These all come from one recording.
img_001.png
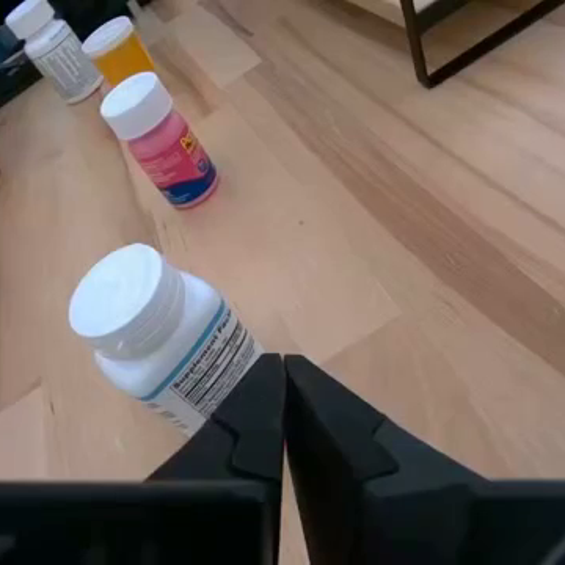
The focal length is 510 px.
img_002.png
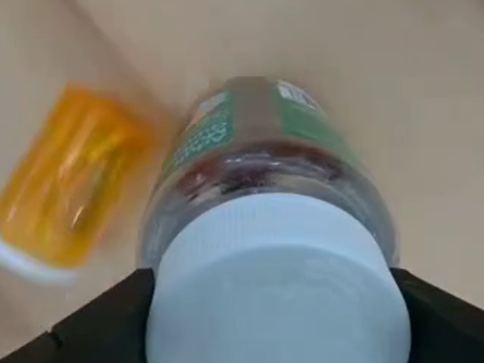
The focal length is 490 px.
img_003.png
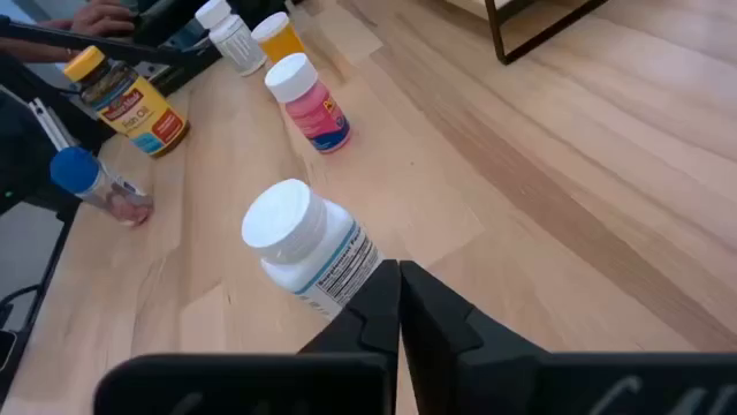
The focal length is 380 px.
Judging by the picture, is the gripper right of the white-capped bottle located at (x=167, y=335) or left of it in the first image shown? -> right
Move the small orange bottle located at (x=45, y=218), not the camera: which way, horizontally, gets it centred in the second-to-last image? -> right
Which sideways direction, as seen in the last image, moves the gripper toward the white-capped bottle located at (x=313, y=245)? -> left
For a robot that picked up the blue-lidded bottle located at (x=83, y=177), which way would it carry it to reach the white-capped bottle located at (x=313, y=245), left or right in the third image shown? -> right
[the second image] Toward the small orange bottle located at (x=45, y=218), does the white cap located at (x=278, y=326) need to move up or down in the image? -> up
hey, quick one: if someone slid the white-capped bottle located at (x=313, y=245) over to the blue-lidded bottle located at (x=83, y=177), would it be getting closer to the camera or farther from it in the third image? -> farther
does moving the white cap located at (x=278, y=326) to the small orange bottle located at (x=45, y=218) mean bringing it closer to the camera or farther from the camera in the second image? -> farther
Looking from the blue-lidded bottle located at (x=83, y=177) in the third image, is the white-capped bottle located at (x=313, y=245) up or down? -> down
